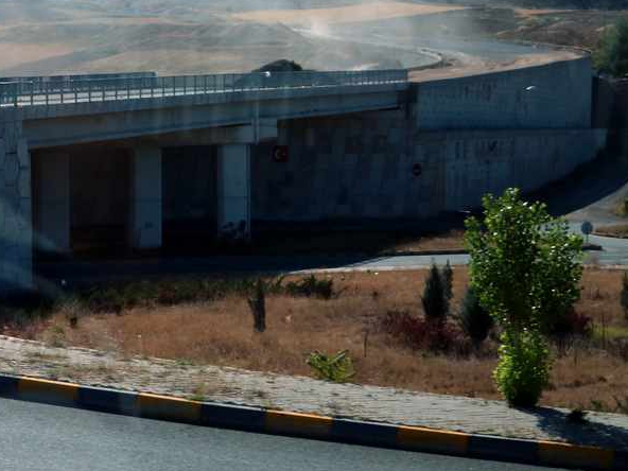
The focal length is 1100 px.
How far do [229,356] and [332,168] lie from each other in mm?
39036

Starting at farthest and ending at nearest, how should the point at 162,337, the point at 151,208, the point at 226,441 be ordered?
the point at 151,208 > the point at 162,337 > the point at 226,441

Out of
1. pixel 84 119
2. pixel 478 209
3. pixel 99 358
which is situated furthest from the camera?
pixel 478 209

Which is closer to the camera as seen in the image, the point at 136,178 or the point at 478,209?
the point at 136,178

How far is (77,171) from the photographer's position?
4812cm

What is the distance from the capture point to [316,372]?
18638 mm

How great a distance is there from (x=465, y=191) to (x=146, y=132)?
27737 mm

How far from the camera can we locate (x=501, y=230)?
1440 cm

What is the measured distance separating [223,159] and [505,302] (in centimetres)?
3562

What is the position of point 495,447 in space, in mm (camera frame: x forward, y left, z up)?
(10418, -1554, -1852)

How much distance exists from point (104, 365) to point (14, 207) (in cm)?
2148

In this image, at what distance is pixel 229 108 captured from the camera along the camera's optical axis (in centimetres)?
4823

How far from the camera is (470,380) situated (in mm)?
19319

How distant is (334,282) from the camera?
118 feet

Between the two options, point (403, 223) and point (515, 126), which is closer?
point (403, 223)

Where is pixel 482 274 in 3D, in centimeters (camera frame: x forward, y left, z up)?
(1426, -201, -45)

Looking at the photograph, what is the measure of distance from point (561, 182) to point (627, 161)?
10.5 m

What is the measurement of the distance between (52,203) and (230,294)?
10.6m

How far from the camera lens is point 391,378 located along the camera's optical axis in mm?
19351

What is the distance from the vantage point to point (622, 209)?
65.4 m

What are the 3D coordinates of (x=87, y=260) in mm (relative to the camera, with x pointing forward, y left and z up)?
(40341, 8381, -978)

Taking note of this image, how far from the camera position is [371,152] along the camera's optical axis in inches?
2399

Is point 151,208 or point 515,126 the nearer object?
point 151,208
